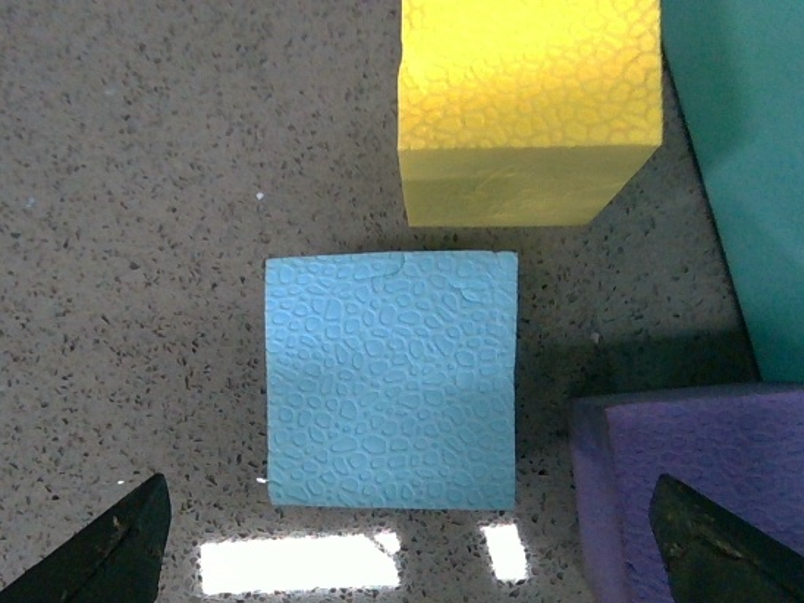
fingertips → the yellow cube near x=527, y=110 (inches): 3.6
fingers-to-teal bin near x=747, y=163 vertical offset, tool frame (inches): up: 1.5
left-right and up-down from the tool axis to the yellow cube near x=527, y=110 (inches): right: 1.2 / up: 2.1
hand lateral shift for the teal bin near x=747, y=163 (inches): right: 3.9
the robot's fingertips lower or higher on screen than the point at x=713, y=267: lower
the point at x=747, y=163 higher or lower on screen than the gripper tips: higher
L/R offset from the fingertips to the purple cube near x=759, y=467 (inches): right: 3.1
